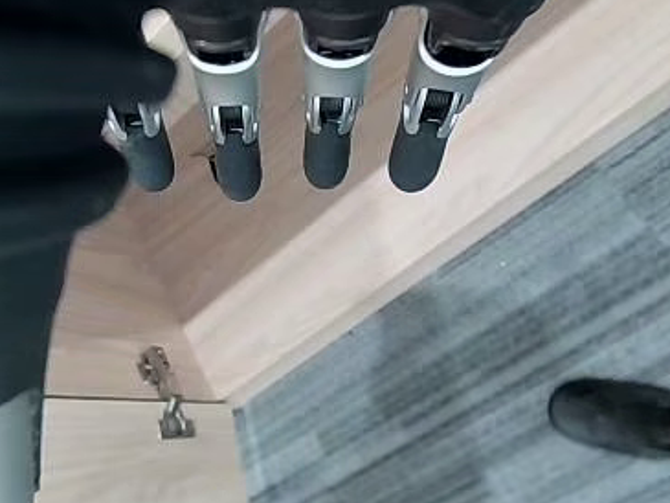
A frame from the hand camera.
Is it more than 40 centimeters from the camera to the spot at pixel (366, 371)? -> yes
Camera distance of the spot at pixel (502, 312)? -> 63.8 centimeters
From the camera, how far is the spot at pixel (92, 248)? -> 56.9 centimeters
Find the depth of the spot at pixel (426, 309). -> 66.1 centimeters
